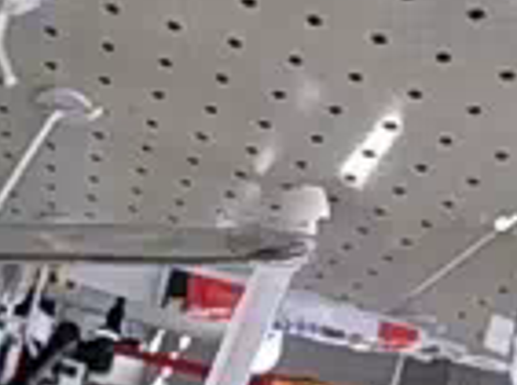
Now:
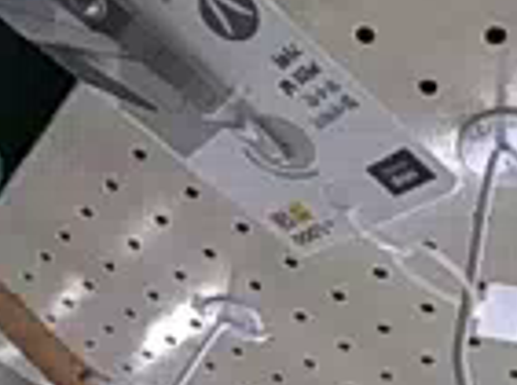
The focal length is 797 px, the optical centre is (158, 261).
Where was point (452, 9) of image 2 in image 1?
out of view
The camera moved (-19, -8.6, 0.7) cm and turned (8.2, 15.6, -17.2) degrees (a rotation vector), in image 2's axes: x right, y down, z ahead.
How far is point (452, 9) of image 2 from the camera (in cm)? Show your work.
Same point in image 1: out of view, so can't triangulate
Depth ≈ 25.1 cm
